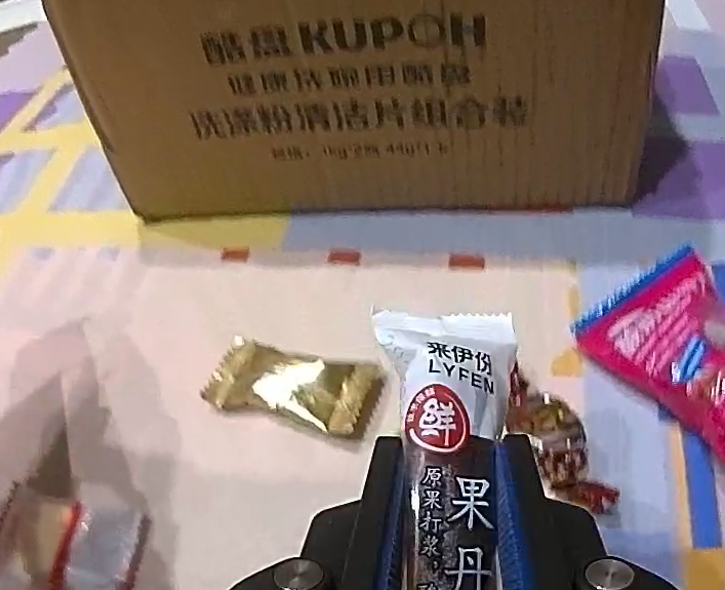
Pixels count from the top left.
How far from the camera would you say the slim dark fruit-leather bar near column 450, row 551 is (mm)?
about 96 mm

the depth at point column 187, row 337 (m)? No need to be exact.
about 0.25 m

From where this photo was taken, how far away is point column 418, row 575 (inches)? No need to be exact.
about 4 in

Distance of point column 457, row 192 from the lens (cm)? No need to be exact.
about 26 cm

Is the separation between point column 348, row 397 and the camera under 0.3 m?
yes

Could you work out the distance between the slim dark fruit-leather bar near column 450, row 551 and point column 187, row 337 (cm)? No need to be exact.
about 17 cm

